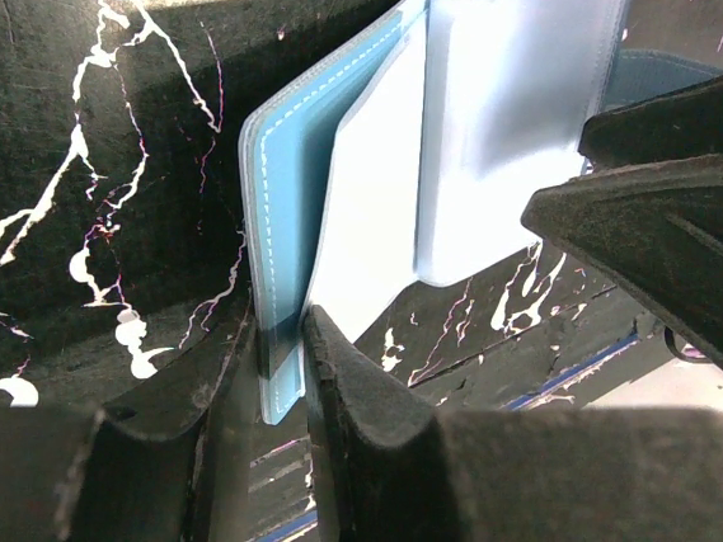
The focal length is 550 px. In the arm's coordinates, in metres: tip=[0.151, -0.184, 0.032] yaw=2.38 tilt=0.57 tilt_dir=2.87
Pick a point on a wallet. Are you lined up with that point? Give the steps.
Wallet: at (403, 147)
Where the gripper would land: (248, 270)
Offset right in the image ~ 0.044 m
Offset up in the image ~ 0.034 m
Image right, in the arm's axes = (cos(yaw), sin(yaw)) = (cos(2.38), sin(2.38)) = (-0.724, 0.690)
Image up, in the arm's axes = (-sin(yaw), cos(yaw)) = (-0.690, -0.724)
Move = offset right * image right + offset up * image up = 0.044 * (-0.724, 0.690) + 0.034 * (-0.690, -0.724) = (-0.055, 0.006) m
Target = tip + move = (0.151, -0.184) + (-0.055, 0.006) = (0.096, -0.178) m
Length of the move = sqrt((-0.055)**2 + 0.006**2) = 0.055 m
Lined up (within 0.02 m)? 0.055 >= 0.02, so no
